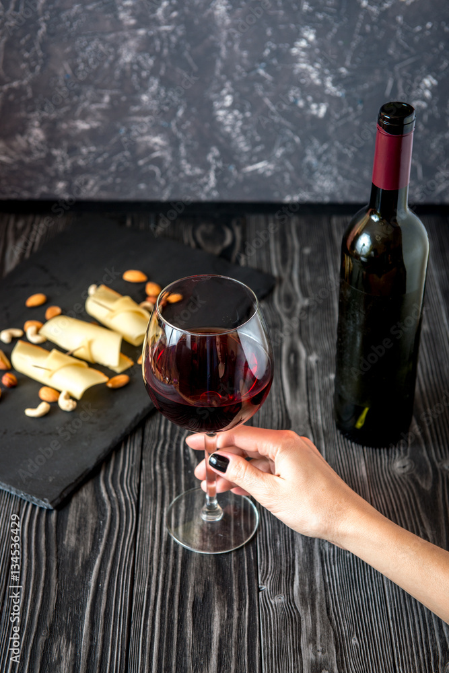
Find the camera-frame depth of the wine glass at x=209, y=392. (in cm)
roughly 67.8cm
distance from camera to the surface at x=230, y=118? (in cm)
roughly 114.4cm
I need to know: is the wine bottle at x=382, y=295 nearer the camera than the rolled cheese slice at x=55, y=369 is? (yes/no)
yes
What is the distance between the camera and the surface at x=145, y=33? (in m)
roughly 1.075m
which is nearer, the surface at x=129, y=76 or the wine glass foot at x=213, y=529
the wine glass foot at x=213, y=529
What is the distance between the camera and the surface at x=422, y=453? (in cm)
roughly 86.4cm
